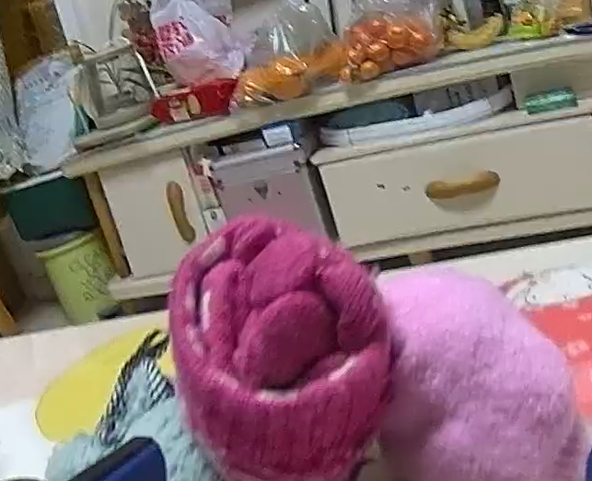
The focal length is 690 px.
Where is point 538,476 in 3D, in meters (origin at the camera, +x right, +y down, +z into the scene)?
(0.070, 0.069, 0.183)

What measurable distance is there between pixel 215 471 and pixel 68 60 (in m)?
1.551

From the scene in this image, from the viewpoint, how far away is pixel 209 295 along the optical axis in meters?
0.189

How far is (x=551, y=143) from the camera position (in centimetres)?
110.2

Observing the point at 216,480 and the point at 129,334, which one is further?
the point at 129,334

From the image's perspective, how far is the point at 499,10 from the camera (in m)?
1.254

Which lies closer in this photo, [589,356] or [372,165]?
[589,356]

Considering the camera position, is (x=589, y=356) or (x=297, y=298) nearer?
(x=297, y=298)

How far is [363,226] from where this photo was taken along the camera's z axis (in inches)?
49.64

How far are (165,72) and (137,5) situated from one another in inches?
8.18

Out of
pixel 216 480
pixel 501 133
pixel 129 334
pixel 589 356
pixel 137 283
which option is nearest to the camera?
pixel 216 480

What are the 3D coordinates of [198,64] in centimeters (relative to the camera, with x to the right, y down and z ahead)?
(-19.2, -33.7, 128.1)

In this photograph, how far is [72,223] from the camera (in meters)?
1.529

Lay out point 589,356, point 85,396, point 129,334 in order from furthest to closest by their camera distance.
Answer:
1. point 129,334
2. point 85,396
3. point 589,356

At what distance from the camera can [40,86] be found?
5.221 ft

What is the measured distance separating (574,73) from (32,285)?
1.425 metres

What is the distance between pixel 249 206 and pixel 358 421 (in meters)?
1.138

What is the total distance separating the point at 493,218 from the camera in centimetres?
118.3

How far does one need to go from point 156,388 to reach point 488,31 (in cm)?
107.7

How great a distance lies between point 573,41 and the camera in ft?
3.445

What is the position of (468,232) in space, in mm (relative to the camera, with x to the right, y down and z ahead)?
(311, -15, 1210)

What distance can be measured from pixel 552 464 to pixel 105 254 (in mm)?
1460

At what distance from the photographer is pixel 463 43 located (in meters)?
1.171
